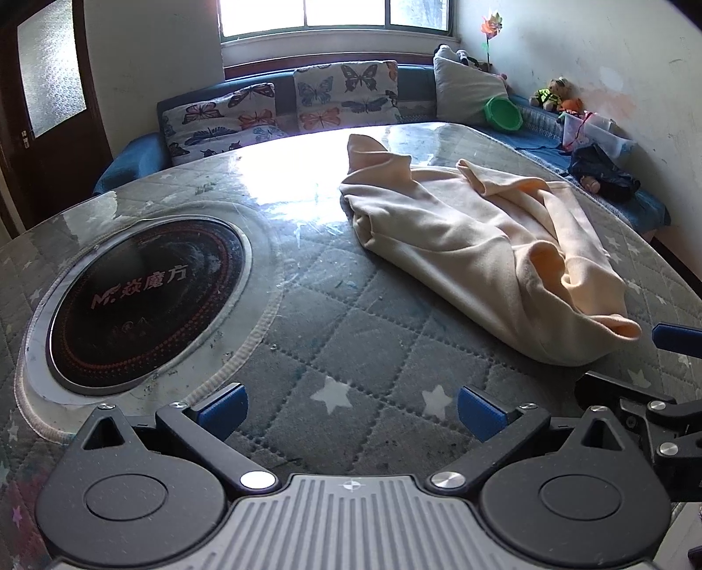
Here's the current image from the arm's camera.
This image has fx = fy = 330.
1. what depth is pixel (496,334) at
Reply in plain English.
Roughly 0.206 metres.
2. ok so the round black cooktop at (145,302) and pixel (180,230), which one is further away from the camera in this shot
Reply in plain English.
Pixel (180,230), I'd say.
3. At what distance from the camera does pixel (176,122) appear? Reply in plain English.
1.324 metres.
